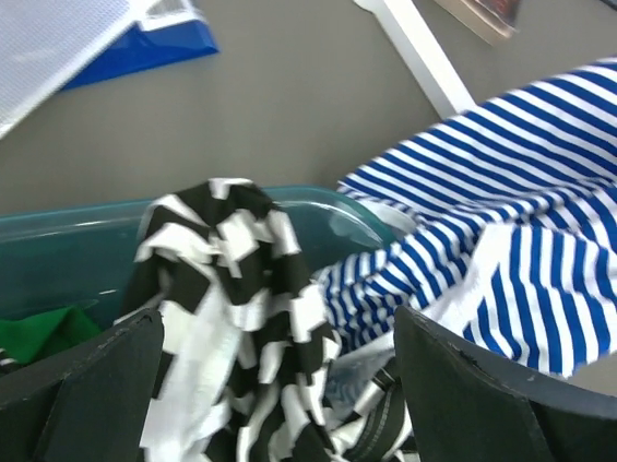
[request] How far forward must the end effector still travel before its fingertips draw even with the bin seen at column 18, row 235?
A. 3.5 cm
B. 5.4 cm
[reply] B. 5.4 cm
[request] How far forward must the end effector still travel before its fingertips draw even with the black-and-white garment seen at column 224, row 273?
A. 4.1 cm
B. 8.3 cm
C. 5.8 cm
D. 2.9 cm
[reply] A. 4.1 cm
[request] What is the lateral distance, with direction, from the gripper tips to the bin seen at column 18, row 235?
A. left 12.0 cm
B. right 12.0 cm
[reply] A. left 12.0 cm
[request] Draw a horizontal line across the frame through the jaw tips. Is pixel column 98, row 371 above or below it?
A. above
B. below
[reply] B. below
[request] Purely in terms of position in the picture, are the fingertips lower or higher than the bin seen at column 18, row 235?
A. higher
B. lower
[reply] B. lower
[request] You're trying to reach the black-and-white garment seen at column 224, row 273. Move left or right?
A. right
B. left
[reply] B. left
